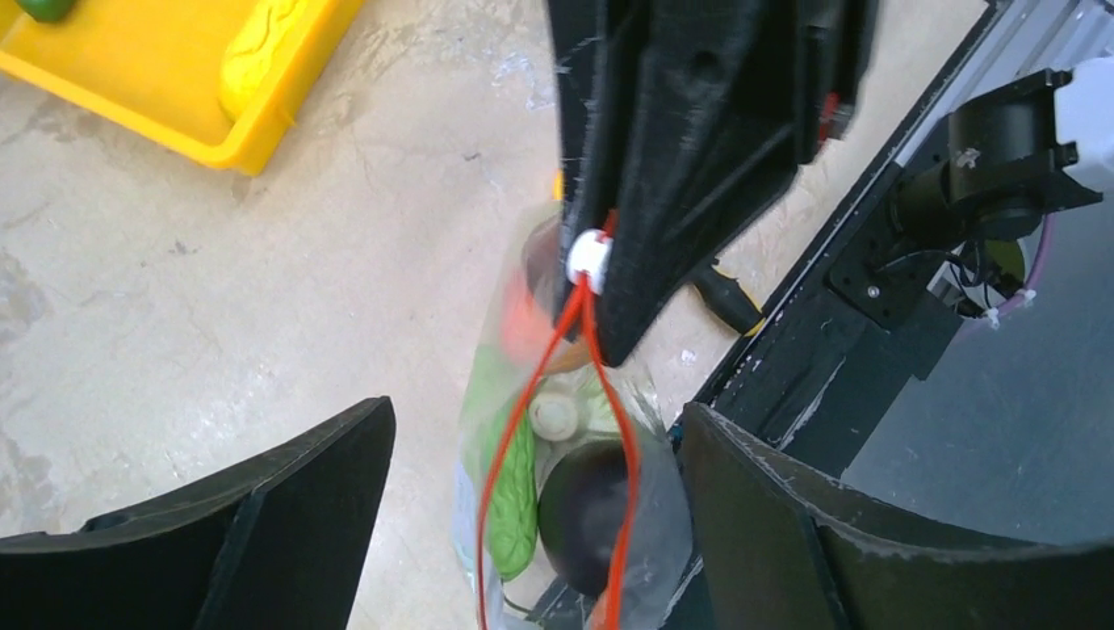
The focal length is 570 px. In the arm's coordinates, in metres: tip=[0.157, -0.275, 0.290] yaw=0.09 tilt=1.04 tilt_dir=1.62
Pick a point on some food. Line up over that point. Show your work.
Food: pixel (256, 42)
Spot straight below the gripper: (525, 425)
Gap right in the image ≈ -0.198 m
Gap up in the image ≈ 0.265 m
Image right, in the arm's axes = (cos(yaw), sin(yaw)) = (cos(0.09), sin(0.09)) = (0.996, 0.090)
Image up, in the arm's axes = (-sin(yaw), cos(yaw)) = (-0.090, 0.996)
Move = gap right × image right + gap up × image up = -0.198 × (0.996, 0.090) + 0.265 × (-0.090, 0.996) = (-0.221, 0.246) m
Goal = tip + move = (0.157, -0.275) + (-0.221, 0.246) = (-0.064, -0.029) m
Length of the move = √((-0.221)² + 0.246²) = 0.331 m
Lined up before moving (within 0.02 m)? 0.331 ≥ 0.02, so no
